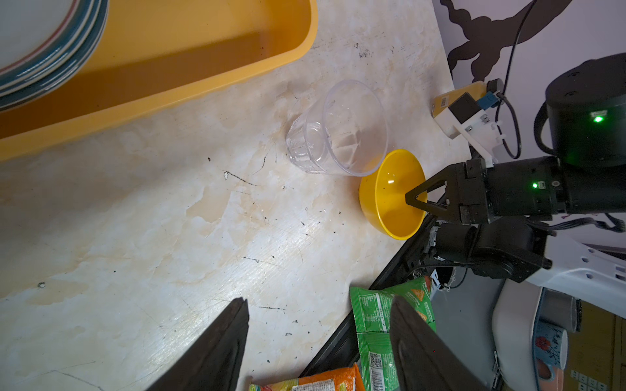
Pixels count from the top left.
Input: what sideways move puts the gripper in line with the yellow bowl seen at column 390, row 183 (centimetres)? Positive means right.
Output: +11.7
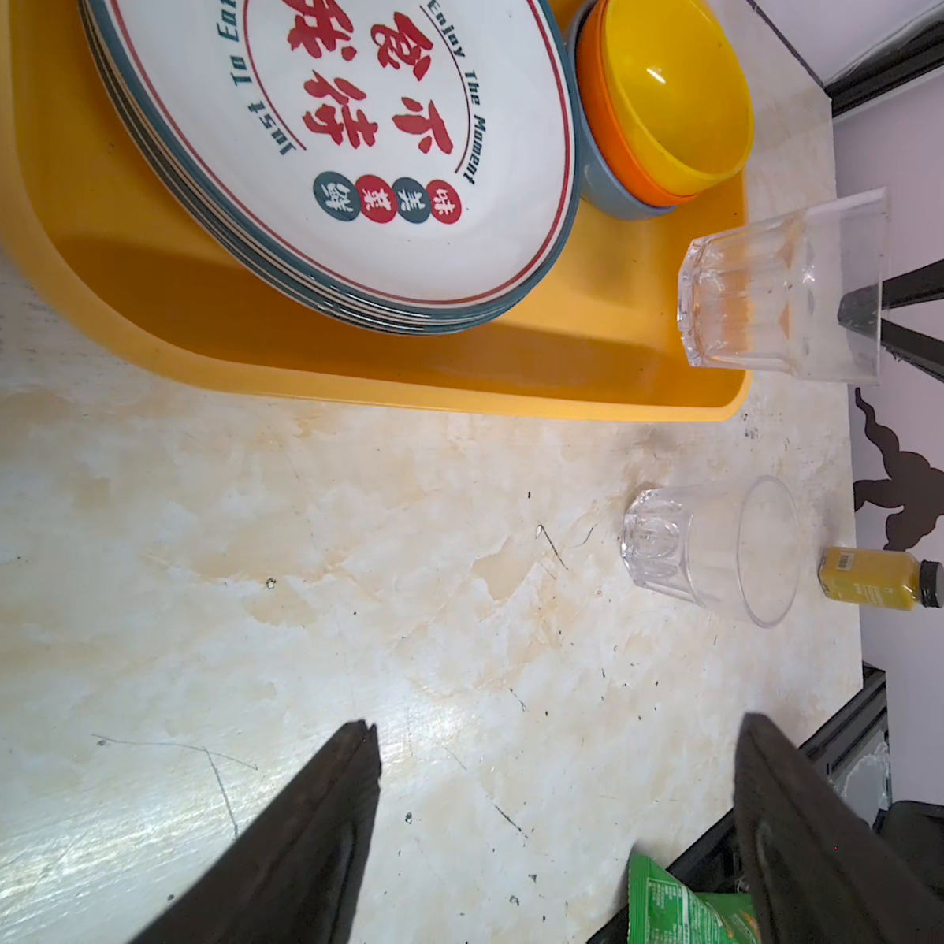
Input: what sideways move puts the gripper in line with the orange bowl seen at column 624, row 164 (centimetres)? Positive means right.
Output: +4.5
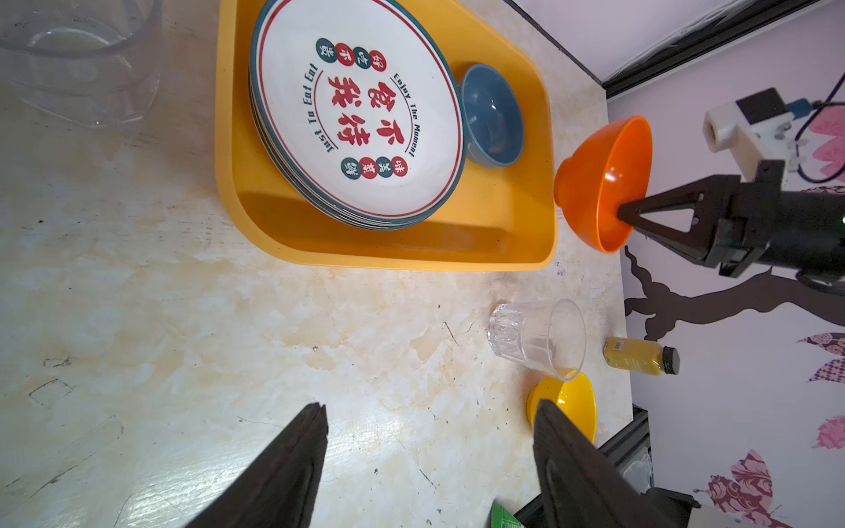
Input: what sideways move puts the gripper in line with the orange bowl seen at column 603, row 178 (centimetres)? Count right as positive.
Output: +14.1
